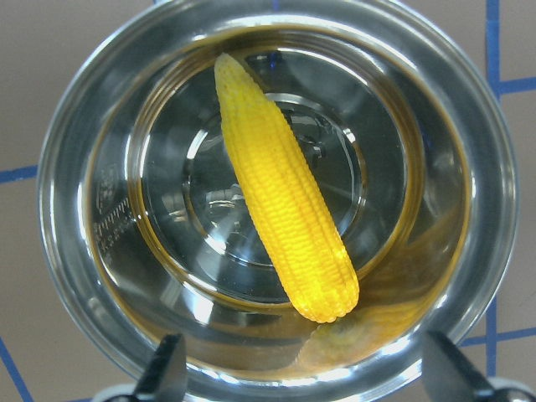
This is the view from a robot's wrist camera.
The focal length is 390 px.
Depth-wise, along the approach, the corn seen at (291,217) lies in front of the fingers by 3.0in.
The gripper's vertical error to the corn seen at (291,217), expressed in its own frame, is 1.6in up.
